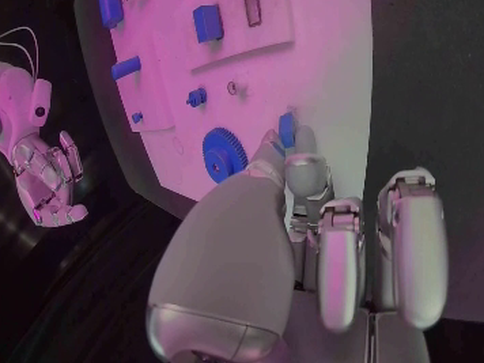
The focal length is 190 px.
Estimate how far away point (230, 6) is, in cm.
12.1
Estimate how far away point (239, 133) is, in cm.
19.9
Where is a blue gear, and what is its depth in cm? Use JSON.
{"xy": [223, 154], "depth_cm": 19.9}
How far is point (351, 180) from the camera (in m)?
0.16
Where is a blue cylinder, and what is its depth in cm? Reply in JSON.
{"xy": [131, 65], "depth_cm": 18.7}
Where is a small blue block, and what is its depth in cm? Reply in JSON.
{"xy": [207, 21], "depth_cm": 12.1}
